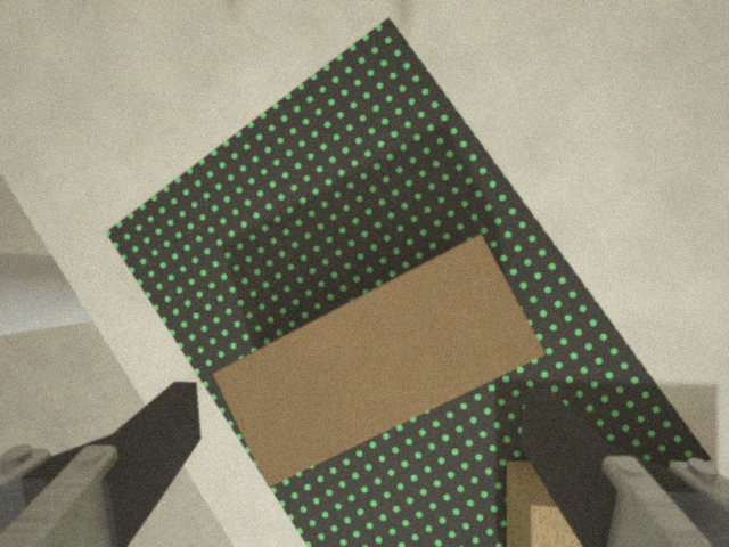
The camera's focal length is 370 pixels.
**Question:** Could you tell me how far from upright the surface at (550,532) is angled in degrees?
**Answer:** 90

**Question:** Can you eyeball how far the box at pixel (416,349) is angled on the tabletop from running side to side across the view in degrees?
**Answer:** 28

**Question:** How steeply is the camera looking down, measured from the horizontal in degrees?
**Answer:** 84

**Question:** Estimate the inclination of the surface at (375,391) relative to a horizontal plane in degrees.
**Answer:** 0

